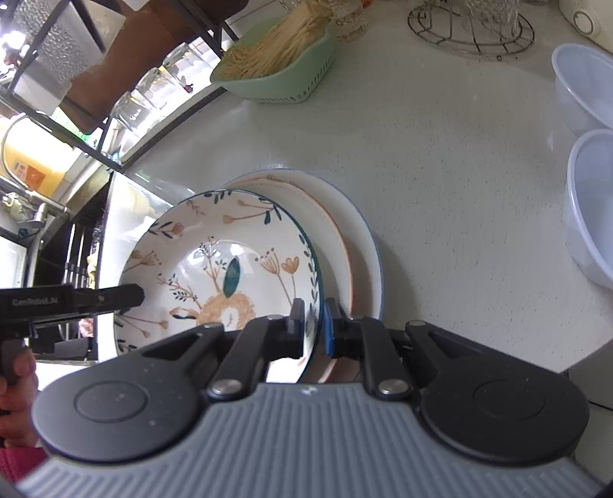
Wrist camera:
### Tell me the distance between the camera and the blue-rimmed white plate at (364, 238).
173 millimetres

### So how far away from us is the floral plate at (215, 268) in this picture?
199 millimetres

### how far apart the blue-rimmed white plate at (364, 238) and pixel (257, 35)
308 millimetres

